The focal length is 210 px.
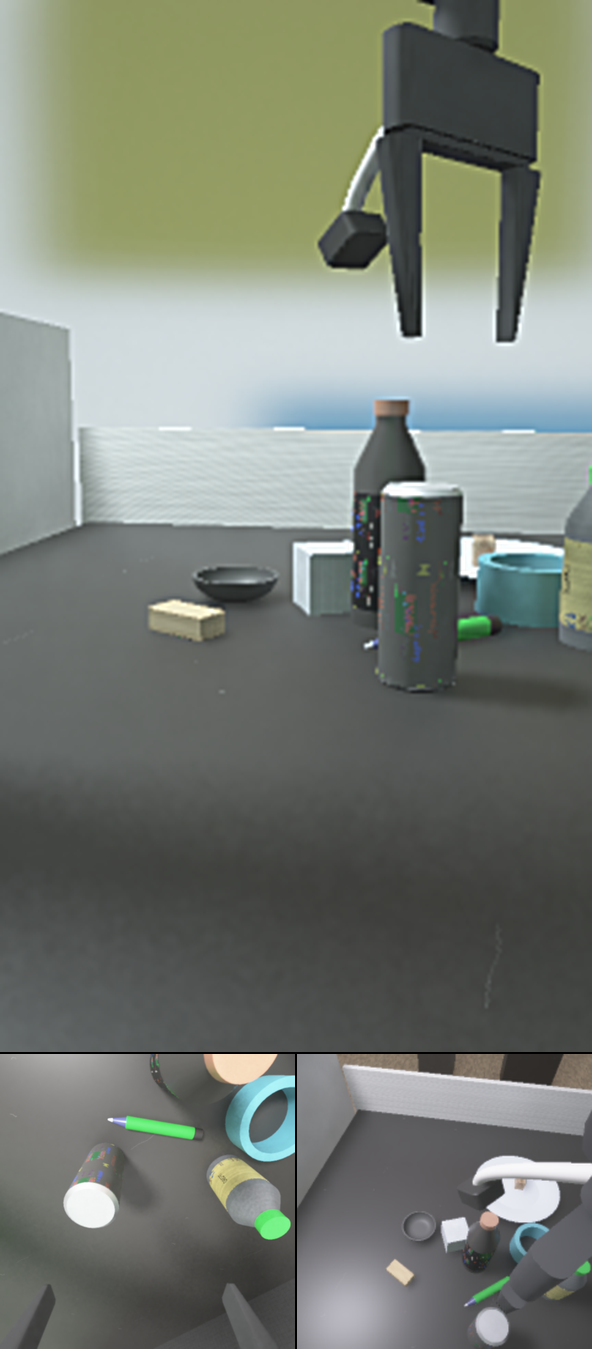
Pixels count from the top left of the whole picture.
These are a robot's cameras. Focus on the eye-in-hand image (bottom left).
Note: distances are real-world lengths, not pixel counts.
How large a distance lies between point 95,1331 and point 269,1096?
65.8 cm

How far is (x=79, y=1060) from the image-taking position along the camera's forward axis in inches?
9.62

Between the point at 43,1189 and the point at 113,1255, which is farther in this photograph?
the point at 113,1255

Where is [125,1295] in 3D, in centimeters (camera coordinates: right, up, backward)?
(-5.2, -22.6, -49.2)

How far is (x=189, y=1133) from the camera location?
280mm

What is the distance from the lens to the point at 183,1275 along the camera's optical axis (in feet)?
1.521

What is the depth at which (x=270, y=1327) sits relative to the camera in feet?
1.518

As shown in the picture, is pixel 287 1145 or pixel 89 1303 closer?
pixel 287 1145

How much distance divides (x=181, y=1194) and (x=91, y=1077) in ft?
0.701

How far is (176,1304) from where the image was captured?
1.710 ft

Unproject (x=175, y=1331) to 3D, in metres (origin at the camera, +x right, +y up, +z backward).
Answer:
(0.080, -0.374, -0.592)

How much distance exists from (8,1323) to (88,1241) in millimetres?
366

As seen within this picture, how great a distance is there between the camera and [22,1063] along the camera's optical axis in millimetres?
243

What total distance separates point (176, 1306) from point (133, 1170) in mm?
389

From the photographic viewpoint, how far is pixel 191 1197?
0.354 metres

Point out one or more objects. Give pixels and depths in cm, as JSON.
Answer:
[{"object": "bottle", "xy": [197, 1079], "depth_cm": 12.1}, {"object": "can", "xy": [97, 1187], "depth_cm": 18.7}, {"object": "marker", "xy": [159, 1127], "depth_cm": 27.5}]

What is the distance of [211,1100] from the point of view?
14.6 cm

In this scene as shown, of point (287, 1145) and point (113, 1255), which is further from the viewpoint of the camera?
point (113, 1255)
